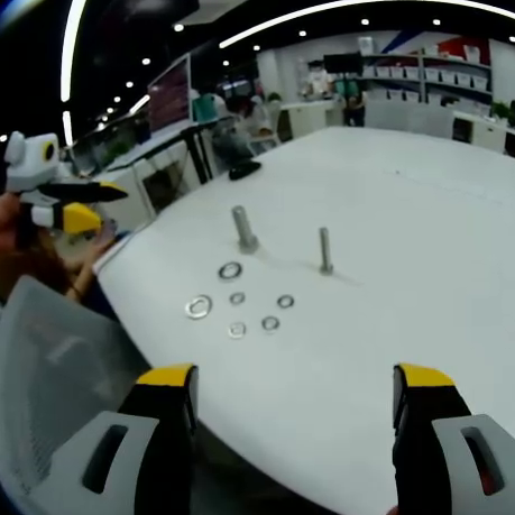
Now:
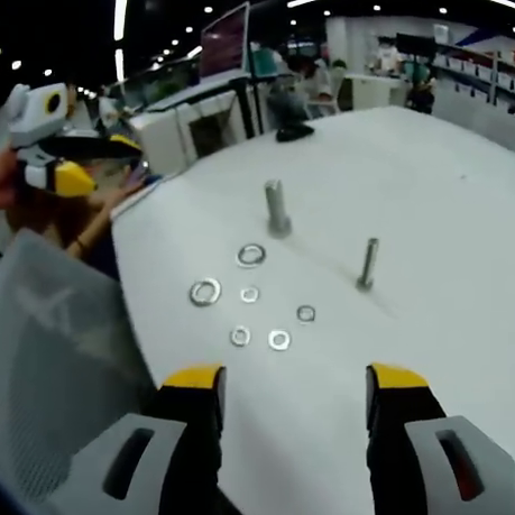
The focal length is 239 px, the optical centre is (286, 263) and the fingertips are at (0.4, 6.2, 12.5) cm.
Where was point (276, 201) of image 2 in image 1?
[243, 223]
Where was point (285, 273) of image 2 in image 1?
[261, 277]
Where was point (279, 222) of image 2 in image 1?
[247, 240]
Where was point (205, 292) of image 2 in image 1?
[199, 307]
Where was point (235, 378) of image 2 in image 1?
[234, 368]
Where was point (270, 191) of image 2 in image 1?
[237, 215]
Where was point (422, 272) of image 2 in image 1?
[373, 250]
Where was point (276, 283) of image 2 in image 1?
[256, 286]
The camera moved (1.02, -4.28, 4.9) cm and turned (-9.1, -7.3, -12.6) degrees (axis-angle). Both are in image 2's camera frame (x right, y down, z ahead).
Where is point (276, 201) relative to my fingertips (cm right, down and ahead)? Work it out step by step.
Match in image 1: (243, 223)
Lens distortion: small
Without the rotation = (243, 223) rotated by (9.1, 7.3, 12.6) degrees = (287, 178)
Parallax in y = 178 − 201 = -23 px
Pixels from centre = 178 − 263 = -85 px
Depth = (focal length × move down − pixels from centre × move ahead) / parallax = (239 × (-4.28) − (-85) × 4.9) / (-23) = (-1022.92 − (-416.5)) / (-23) = -606.42 / (-23) = 26.4 cm
Right of the camera ≈ -1.1 cm
Down from the camera ≈ -7.1 cm
Offset = (right, down, depth) − fingertips = (-1.1, -7.1, 26.4) − (0.4, 6.2, 12.5) = (-1.5, -13.3, 13.9) cm
Between the fingers? no
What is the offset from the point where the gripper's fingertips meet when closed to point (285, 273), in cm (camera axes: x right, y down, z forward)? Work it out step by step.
Match in image 1: (261, 277)
Lens distortion: small
Without the rotation = (261, 277) rotated by (9.1, 7.3, 12.6) degrees = (293, 237)
Parallax in y = 237 − 273 = -36 px
Pixels from centre = 237 − 263 = -26 px
Depth = (focal length × move down − pixels from centre × move ahead) / parallax = (239 × (-4.28) − (-26) × 4.9) / (-36) = (-1022.92 − (-127.4)) / (-36) = -895.52 / (-36) = 24.9 cm
Right of the camera = (x − centre x) × depth / focal length = (285 − 286) × 24.9 / 239 = -0.1 cm
Down from the camera = (y − centre y) × depth / focal length = (273 − 263) × 24.9 / 239 = 1.0 cm
Offset = (right, down, depth) − fingertips = (-0.1, 1.0, 24.9) − (0.4, 6.2, 12.5) = (-0.5, -5.2, 12.4) cm
Between the fingers? no
